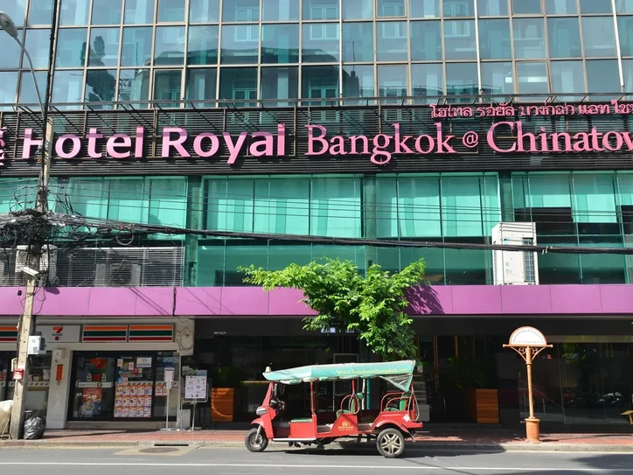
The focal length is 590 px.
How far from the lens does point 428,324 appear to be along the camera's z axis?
61.6 feet

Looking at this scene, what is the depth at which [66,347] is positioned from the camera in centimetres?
1961

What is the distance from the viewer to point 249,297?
1751cm

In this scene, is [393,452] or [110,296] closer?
[393,452]

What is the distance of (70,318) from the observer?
19357 millimetres

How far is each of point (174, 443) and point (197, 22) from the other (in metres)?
15.0

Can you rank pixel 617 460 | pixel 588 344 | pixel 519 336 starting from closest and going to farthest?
1. pixel 617 460
2. pixel 519 336
3. pixel 588 344

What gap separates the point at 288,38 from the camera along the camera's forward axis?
21938 millimetres

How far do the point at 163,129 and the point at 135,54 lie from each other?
12.5 ft

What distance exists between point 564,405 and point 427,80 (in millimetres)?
11994

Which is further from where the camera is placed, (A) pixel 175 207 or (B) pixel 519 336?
(A) pixel 175 207

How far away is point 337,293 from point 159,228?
491cm

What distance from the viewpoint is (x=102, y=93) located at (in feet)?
70.9

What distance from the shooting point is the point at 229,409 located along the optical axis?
1919 centimetres

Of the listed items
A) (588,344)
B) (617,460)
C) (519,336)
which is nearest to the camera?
(617,460)

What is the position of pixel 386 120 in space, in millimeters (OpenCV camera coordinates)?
(2361, -3967, 20190)

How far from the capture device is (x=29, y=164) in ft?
66.4

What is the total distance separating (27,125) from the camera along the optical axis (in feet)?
67.9

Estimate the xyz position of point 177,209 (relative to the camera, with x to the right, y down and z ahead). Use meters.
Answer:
(-4.67, -0.93, 19.95)

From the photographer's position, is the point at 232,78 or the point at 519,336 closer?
the point at 519,336

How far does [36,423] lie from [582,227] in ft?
57.0

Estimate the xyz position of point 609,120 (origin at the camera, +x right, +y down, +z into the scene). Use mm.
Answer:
(9710, -3873, 19615)

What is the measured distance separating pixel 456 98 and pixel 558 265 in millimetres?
6670
